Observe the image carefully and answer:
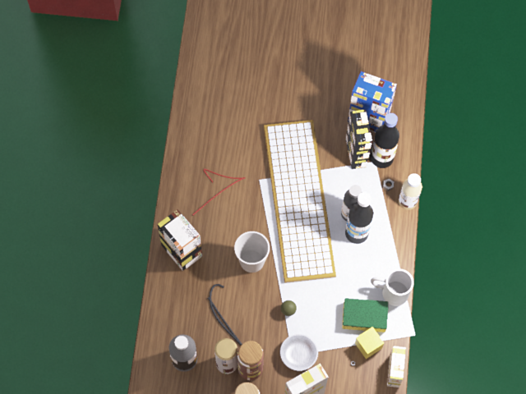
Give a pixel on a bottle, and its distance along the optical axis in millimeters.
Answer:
(385, 143), 3073 millimeters

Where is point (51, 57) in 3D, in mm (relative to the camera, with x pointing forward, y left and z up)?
(4382, 746, 491)

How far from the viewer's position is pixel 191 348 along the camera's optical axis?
2.90 metres

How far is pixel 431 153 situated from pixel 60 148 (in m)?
1.27

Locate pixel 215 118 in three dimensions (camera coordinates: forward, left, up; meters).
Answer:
(3.261, 0.124, 0.206)

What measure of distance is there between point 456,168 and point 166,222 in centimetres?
154.0

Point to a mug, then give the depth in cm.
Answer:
[395,286], 308.1 cm

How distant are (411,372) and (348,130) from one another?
3.628 feet

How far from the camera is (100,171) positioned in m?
4.22

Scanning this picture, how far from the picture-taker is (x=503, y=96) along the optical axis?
170.78 inches

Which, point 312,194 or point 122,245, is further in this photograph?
point 122,245

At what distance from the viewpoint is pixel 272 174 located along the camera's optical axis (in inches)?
125.32

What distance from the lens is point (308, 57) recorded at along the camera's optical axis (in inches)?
131.17

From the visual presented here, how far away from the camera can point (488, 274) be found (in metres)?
4.09

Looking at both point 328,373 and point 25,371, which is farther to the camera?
point 25,371

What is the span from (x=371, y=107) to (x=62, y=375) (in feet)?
4.79

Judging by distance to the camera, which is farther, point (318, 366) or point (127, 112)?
point (127, 112)

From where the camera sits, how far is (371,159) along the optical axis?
3203 millimetres

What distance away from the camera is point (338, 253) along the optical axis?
10.229 ft
